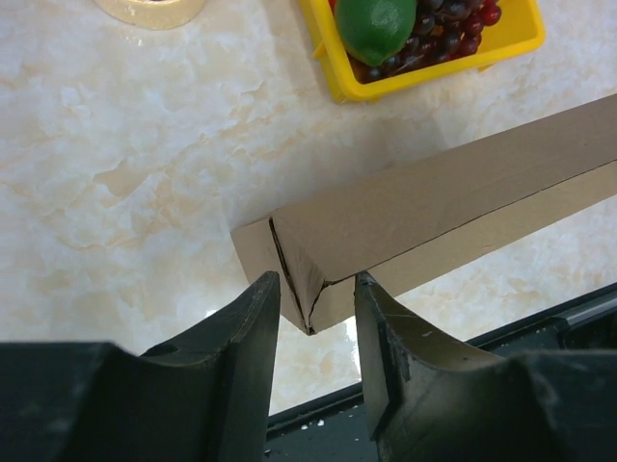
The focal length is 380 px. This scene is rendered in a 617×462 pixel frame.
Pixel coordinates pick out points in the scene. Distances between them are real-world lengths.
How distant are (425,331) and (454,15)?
356 millimetres

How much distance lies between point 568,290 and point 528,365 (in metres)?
0.54

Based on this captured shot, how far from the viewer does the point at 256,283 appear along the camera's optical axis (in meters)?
0.13

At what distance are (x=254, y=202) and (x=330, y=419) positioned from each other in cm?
22.7

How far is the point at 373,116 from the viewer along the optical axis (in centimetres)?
40.1

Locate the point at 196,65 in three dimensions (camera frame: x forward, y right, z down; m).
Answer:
(0.347, -0.109, -0.154)

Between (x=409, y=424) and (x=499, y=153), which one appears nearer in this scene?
(x=409, y=424)

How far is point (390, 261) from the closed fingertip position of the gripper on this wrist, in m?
0.04

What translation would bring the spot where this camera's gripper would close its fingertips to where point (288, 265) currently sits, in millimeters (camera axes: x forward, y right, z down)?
(30, -13, -3)

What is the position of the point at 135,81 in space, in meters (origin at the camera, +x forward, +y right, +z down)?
(0.330, -0.158, -0.133)

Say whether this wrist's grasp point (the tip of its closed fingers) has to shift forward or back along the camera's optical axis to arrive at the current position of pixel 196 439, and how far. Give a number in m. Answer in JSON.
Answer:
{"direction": "back", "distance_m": 0.090}

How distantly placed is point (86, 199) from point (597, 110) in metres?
0.39

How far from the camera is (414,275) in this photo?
0.18 meters

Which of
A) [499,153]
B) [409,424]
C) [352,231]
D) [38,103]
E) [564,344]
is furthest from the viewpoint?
[564,344]

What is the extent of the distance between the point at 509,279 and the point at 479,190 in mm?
308

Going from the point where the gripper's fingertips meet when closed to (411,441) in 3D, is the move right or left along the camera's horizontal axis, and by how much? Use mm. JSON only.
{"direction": "right", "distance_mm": 17}

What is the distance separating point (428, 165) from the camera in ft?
0.70

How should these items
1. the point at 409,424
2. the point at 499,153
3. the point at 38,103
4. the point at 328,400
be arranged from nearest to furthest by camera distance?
1. the point at 409,424
2. the point at 499,153
3. the point at 38,103
4. the point at 328,400

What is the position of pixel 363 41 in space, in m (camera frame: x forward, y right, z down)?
(0.299, 0.040, -0.152)

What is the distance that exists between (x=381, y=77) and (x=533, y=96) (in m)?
0.24

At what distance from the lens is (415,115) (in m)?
0.42

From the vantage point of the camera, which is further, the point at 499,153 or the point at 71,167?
the point at 71,167

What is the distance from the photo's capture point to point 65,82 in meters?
0.31

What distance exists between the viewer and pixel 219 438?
2.67 inches

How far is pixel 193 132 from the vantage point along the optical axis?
1.129 ft

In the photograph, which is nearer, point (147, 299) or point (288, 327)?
point (147, 299)

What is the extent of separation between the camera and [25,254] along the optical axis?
0.30 meters
